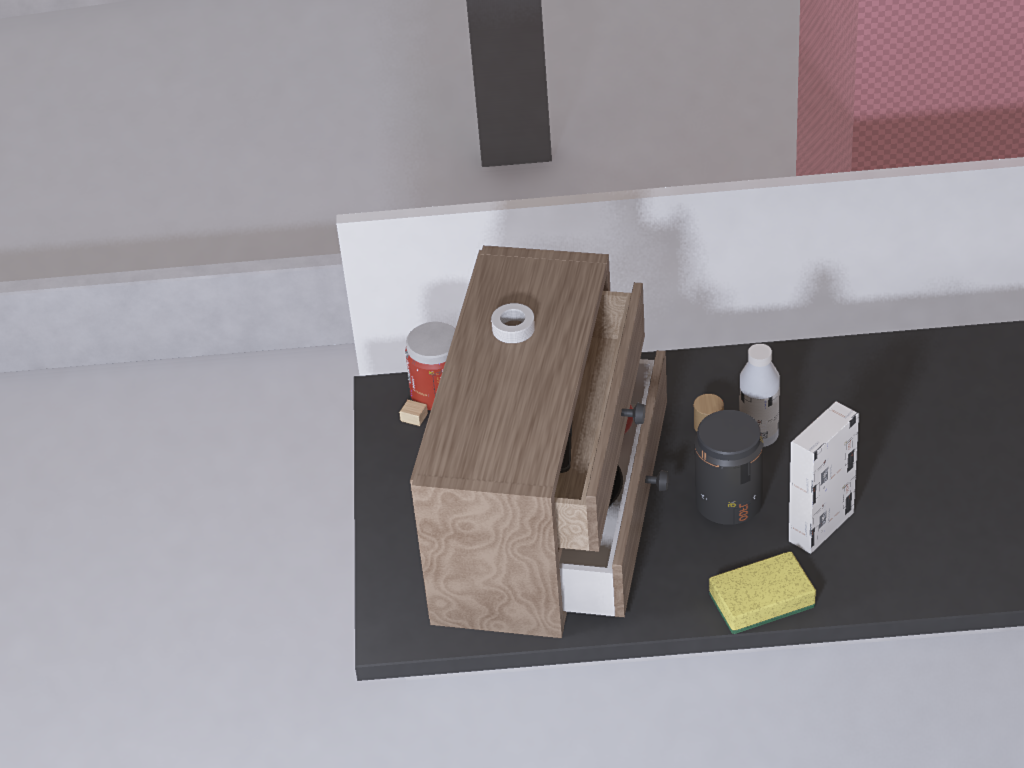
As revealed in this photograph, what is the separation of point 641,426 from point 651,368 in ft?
0.421

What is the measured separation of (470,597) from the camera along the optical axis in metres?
2.876

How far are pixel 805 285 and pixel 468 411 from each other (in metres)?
0.801

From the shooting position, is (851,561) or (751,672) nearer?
(851,561)

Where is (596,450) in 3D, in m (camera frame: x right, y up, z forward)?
(0.101, -0.080, 2.805)

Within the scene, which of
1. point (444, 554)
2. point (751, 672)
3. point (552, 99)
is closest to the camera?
point (444, 554)

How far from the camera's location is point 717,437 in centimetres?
294.5

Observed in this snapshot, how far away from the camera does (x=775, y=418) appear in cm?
309.1

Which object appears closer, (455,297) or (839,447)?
(839,447)

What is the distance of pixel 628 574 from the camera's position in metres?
2.896

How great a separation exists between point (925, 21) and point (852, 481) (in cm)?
87.1

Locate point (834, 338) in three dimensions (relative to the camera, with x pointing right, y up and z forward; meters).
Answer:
(0.449, 0.063, 3.257)

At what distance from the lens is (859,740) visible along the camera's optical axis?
12.711ft

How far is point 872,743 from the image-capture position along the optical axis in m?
3.868

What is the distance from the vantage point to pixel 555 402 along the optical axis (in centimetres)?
283.9

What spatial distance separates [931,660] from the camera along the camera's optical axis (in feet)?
13.077

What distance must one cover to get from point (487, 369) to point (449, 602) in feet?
0.958

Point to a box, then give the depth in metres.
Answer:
(823, 477), 2.898 metres
